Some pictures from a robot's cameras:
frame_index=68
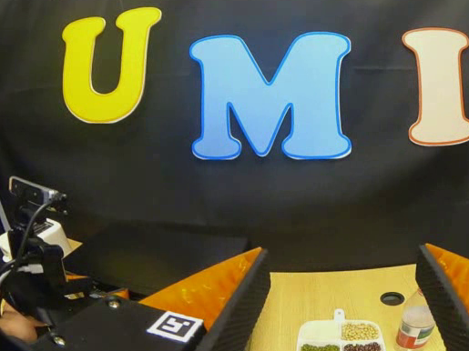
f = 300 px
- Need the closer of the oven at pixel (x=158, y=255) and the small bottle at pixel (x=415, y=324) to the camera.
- the small bottle
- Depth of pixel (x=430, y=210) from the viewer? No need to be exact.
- 55 cm
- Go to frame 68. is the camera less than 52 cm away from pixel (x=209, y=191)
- no
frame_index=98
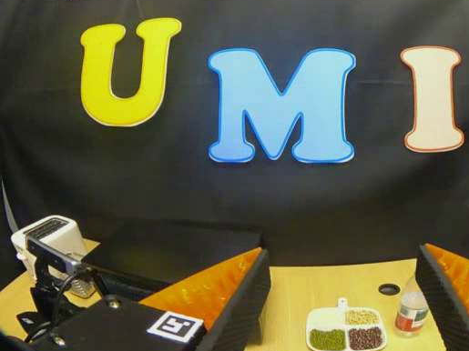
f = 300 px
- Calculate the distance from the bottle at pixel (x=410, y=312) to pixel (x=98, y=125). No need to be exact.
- 85 cm
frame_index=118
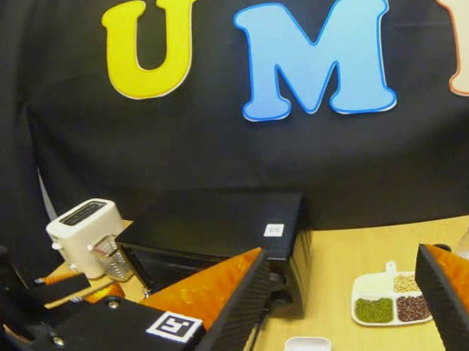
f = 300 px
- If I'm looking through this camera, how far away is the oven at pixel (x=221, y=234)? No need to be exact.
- 50 cm
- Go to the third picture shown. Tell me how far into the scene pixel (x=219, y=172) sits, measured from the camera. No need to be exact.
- 73 cm
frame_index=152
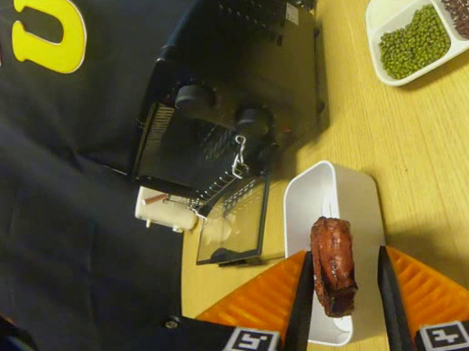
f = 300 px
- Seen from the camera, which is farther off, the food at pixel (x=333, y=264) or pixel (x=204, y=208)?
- pixel (x=204, y=208)
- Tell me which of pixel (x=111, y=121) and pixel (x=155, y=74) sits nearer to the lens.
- pixel (x=155, y=74)
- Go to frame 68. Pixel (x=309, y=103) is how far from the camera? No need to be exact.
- 56 cm
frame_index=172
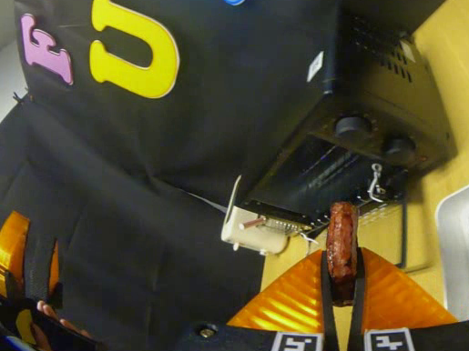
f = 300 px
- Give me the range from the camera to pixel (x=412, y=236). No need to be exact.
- 31 cm
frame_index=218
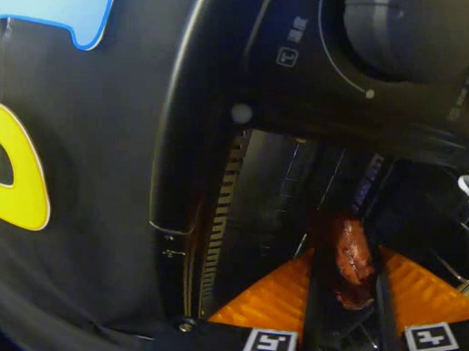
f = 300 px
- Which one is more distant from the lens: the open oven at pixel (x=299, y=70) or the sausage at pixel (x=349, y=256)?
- the sausage
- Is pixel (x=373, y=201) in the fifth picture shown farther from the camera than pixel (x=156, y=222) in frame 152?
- no
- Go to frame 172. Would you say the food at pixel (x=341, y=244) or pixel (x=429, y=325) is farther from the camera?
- the food at pixel (x=341, y=244)
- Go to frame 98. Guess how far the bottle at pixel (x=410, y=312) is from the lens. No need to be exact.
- 39 cm
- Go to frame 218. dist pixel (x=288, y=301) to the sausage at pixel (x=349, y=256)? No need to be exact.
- 4 cm
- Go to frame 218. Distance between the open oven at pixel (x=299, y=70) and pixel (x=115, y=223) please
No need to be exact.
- 49 cm
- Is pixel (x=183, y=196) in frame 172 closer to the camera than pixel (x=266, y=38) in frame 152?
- no
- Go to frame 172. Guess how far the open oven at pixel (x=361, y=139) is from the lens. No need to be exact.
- 27 cm
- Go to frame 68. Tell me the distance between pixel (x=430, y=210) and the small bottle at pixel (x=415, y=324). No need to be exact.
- 34 cm
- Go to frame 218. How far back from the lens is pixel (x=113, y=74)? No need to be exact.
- 34 cm
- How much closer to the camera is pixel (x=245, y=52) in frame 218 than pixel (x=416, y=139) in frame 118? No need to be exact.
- 48 cm
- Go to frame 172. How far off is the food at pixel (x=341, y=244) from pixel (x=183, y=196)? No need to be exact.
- 99 cm
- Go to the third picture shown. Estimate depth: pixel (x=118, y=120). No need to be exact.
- 76 cm
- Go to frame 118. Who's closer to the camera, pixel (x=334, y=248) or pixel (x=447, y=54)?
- pixel (x=447, y=54)
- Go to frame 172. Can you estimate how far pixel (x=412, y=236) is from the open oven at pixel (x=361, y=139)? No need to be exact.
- 17 cm
